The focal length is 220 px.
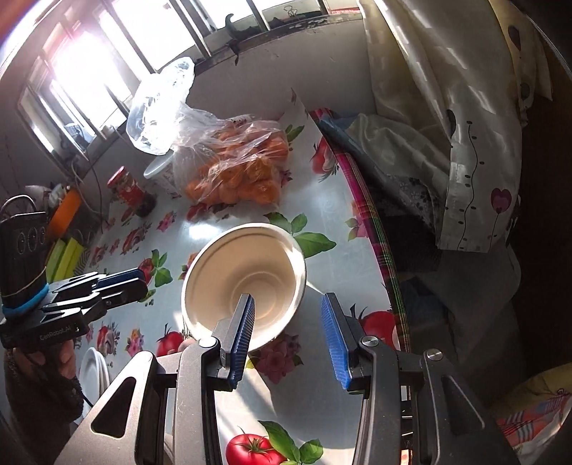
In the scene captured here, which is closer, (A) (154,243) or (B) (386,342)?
(B) (386,342)

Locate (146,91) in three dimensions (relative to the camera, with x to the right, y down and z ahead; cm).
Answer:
(-16.9, -18.4, 18.0)

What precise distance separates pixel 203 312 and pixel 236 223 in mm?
149

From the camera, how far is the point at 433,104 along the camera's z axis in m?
0.237

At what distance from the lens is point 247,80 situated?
38.8cm

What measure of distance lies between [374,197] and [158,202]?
50.4cm

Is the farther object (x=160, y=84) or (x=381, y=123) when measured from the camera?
(x=381, y=123)

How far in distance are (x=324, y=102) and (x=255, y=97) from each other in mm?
161

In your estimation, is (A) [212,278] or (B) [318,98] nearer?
(A) [212,278]

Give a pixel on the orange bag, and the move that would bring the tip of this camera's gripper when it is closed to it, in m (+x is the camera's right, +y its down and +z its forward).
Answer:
(240, 172), offset (-0.065, -0.135, 0.164)

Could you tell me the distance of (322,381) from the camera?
16.4 centimetres

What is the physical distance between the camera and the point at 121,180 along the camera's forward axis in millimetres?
392

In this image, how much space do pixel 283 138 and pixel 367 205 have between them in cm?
16.5

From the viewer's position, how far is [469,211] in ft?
0.841

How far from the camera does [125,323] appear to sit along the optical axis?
0.979ft

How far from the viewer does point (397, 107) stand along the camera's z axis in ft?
1.239

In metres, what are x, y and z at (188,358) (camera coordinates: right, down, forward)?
(-0.035, 0.041, 0.065)

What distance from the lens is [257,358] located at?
0.644 ft
